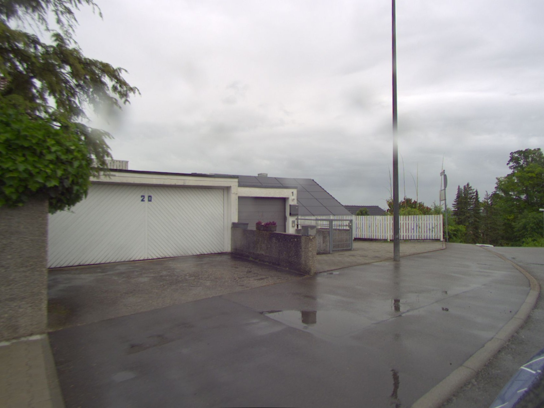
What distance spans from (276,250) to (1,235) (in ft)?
19.3

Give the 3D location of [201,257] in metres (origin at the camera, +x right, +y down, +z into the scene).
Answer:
(-2.10, 1.54, 9.93)

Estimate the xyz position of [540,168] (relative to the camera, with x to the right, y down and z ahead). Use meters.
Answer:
(57.02, -7.37, 73.61)

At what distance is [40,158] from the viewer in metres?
3.68

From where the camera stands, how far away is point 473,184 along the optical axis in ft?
234

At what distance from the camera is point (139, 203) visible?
9124 mm

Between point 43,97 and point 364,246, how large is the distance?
1072cm

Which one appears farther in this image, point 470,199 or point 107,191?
point 470,199

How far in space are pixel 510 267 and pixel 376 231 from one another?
7237 millimetres

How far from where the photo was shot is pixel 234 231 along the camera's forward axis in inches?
416

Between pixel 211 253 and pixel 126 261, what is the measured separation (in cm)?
256

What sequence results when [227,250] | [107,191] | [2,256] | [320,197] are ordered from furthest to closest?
[320,197] → [227,250] → [107,191] → [2,256]

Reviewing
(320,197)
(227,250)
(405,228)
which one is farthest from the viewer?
(320,197)

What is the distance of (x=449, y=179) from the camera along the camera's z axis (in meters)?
15.0

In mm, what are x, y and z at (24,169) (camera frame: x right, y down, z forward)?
(-2633, -355, 3506)

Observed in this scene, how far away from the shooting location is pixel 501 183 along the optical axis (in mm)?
80728

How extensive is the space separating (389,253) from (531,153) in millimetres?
88102

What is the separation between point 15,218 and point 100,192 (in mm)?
5104

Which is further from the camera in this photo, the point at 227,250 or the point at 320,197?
the point at 320,197

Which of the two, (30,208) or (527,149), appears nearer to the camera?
(30,208)

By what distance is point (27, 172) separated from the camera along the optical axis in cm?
354

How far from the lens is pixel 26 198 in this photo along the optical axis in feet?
12.0

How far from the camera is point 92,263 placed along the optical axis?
836 cm
